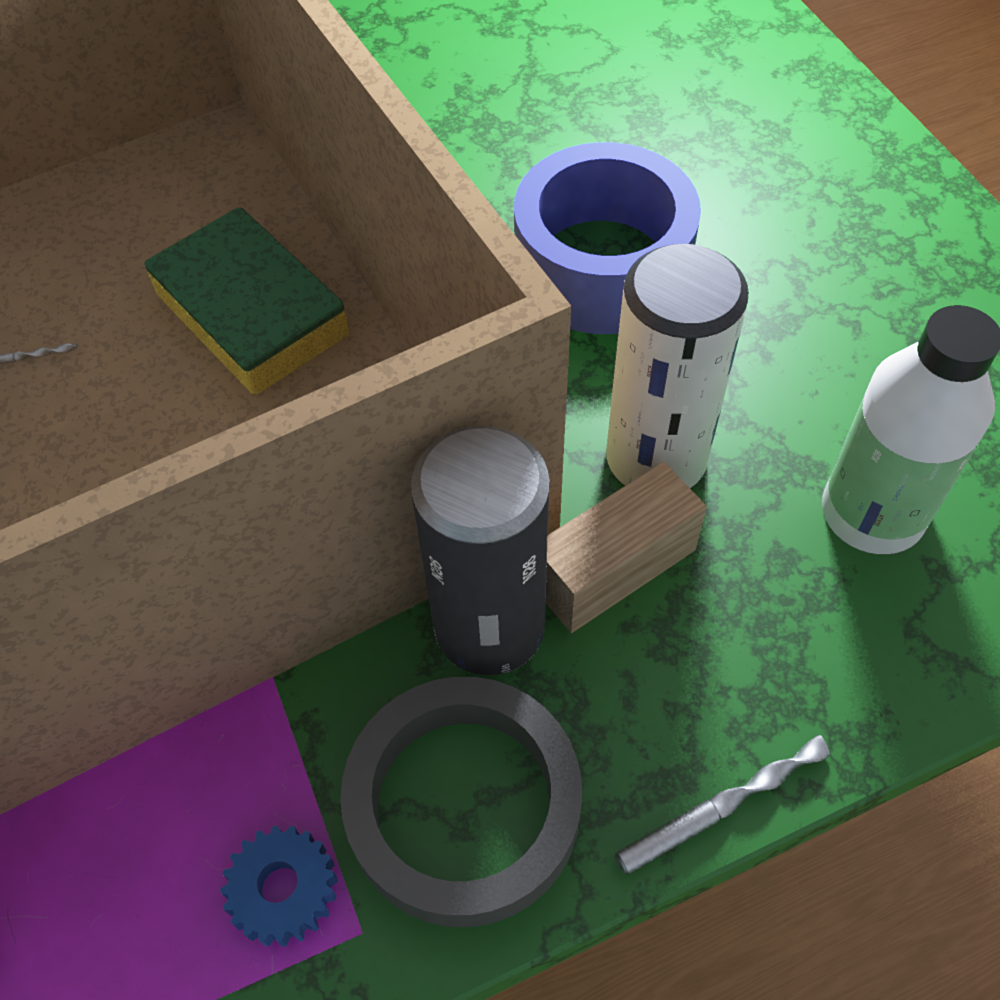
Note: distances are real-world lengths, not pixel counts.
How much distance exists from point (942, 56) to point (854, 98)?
45.78 inches

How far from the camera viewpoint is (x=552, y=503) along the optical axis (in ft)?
1.763

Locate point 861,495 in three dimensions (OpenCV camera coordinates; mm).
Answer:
(170, -2, 526)

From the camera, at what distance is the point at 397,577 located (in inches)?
20.27

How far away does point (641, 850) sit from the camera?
471 mm

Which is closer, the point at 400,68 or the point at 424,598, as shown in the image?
the point at 424,598

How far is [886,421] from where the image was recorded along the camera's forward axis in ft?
1.579

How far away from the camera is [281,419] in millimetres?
396

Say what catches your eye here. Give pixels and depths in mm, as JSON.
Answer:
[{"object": "bottle", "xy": [914, 433], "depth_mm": 475}]

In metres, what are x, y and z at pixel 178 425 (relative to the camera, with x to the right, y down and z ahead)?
(-0.173, -0.040, 0.602)

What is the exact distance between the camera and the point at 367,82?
49.1 cm

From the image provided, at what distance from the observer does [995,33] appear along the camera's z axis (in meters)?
1.748

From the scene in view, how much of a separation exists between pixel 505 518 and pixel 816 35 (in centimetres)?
52.8

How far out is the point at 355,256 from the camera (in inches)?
25.47

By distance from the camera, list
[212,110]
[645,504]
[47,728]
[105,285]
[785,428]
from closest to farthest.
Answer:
[47,728]
[645,504]
[785,428]
[105,285]
[212,110]

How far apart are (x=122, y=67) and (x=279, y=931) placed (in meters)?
0.514

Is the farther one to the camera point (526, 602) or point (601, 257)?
point (601, 257)

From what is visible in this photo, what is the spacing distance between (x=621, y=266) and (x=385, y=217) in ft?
0.425
